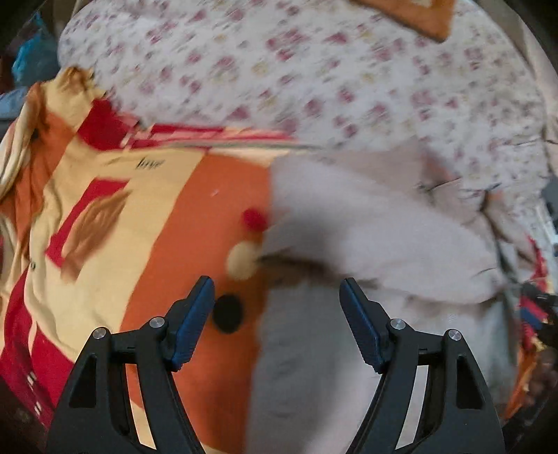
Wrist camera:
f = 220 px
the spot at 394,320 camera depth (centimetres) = 7.3
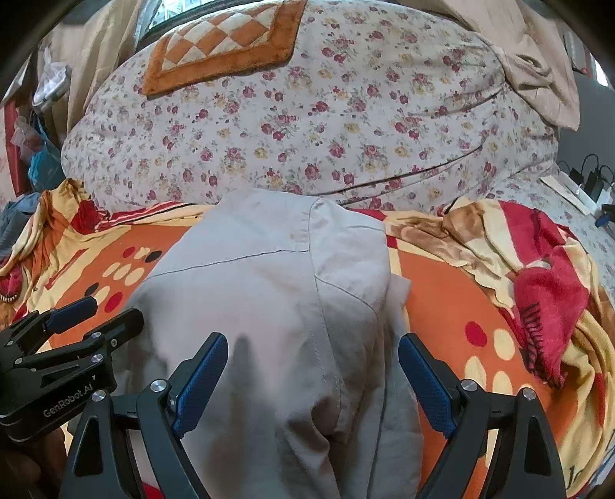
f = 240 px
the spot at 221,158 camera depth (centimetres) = 40.8
